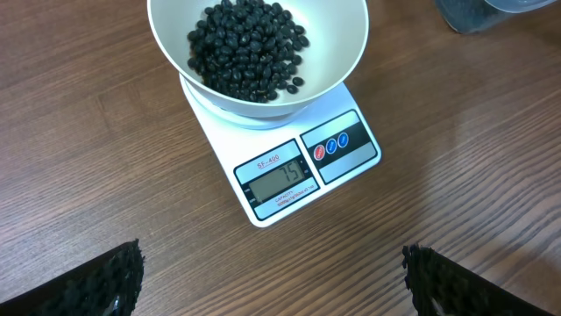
> gripper pushed 20 in where it points... still short of the display seen at 287,175?
no
> Horizontal alignment with the bowl seen at 334,18 requires moving which way, left or right?
right
> In this image, how far are the gripper's fingertips from the scale seen at 291,154?
7.3 in
> Would the bowl seen at 334,18 remain out ahead of the end effector after it moves 12 in forward?
no
> Gripper-frame vertical error to the bowl seen at 334,18?
2.9 in up
